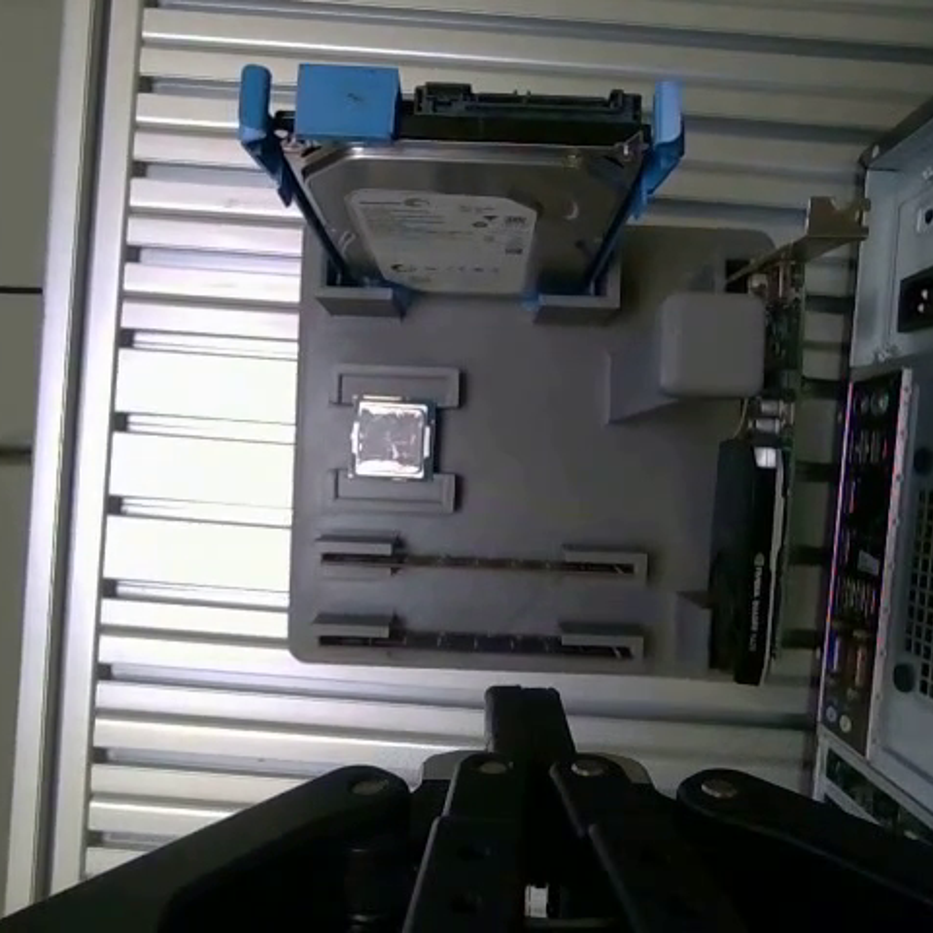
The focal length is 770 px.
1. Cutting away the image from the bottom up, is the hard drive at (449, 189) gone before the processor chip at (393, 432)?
no
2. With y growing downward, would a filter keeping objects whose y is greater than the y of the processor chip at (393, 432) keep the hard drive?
no
